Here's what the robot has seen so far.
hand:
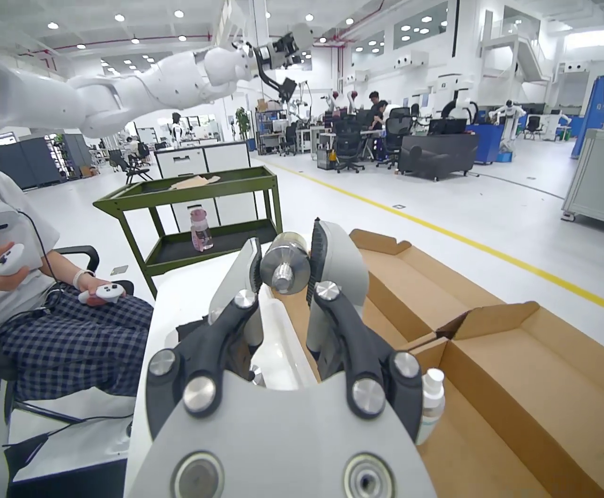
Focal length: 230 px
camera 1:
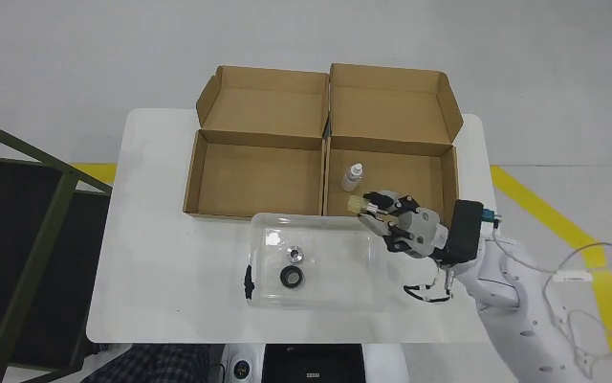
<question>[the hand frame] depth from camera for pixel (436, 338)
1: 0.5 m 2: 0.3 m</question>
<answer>2</answer>
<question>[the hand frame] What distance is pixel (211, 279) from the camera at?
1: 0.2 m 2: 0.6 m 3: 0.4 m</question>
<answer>2</answer>
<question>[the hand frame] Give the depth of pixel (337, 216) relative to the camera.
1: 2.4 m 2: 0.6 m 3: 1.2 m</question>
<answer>1</answer>
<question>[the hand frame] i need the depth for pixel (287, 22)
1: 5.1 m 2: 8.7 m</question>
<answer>1</answer>
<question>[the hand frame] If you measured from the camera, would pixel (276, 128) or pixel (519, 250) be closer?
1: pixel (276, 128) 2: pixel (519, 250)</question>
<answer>2</answer>
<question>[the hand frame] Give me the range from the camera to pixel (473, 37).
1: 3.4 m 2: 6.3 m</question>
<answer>1</answer>
